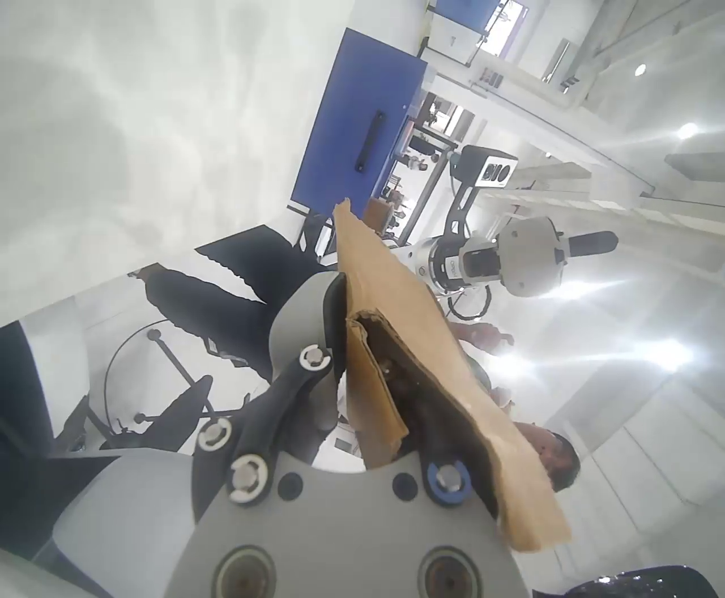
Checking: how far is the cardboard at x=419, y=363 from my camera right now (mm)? About 82 mm.
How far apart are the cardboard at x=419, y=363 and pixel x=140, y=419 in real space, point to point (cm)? roughly 214.8 cm
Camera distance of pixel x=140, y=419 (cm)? Somewhere near 160.7 cm.
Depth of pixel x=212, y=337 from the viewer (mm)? Close to 809 mm.
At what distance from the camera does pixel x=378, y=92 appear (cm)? Somewhere near 59.9 cm.
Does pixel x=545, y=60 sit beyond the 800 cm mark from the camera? Nope.
